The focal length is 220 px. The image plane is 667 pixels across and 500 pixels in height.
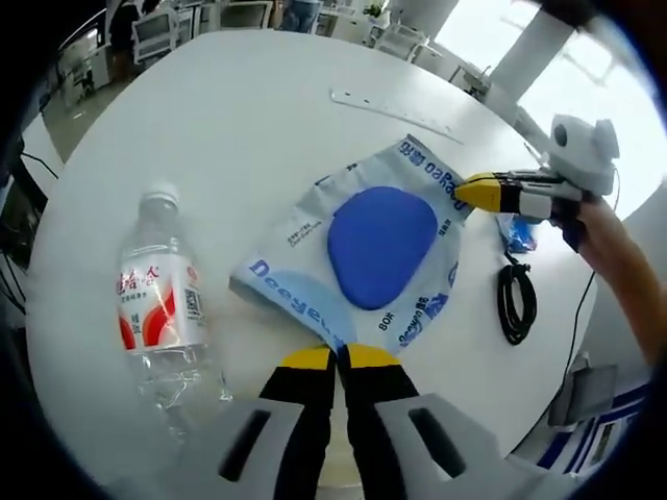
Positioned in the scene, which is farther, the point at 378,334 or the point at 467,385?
the point at 467,385

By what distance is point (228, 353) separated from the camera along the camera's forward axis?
121 millimetres

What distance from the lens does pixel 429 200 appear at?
187 millimetres

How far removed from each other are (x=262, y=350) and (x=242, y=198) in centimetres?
12.3

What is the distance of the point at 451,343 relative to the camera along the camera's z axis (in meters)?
0.175

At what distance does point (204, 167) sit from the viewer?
17.2 centimetres

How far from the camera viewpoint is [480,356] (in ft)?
0.583

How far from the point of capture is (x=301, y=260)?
129 millimetres

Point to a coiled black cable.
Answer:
(516, 302)

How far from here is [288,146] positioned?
0.212 metres

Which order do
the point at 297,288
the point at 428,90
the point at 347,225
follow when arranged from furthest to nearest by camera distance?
the point at 428,90 > the point at 347,225 > the point at 297,288

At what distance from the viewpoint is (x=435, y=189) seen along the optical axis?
7.44 inches

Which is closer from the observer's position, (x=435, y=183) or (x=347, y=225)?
(x=347, y=225)

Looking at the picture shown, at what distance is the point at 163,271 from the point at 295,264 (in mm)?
76

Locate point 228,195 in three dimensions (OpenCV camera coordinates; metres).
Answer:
(-0.096, -0.046, 0.169)

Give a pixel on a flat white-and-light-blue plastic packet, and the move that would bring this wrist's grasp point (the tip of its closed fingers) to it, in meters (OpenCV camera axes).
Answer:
[360,260], offset (0.016, -0.042, 0.022)

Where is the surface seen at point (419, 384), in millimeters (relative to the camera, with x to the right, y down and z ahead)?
(67, 115, 150)

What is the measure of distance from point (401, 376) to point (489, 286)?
21.4 centimetres

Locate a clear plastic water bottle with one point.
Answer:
(162,313)
